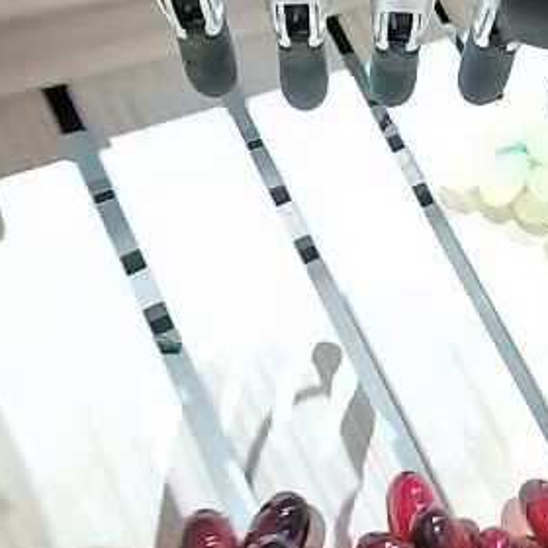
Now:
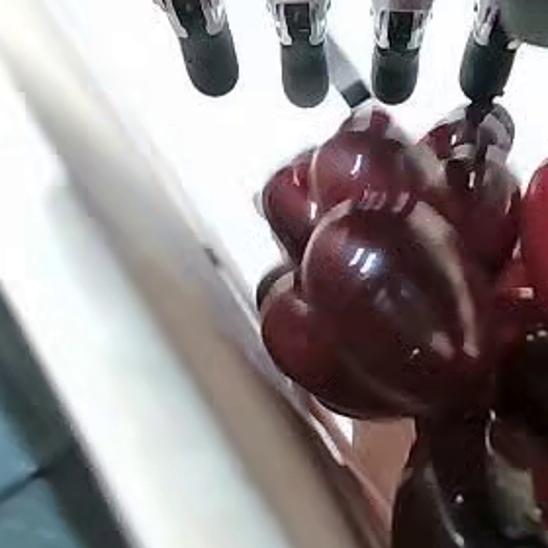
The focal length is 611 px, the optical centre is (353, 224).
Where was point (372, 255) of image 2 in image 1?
out of view
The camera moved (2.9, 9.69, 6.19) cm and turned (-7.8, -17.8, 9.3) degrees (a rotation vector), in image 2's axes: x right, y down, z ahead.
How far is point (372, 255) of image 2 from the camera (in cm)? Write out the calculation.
Same point in image 1: out of view, so can't triangulate
Estimated depth ≈ 10.0 cm
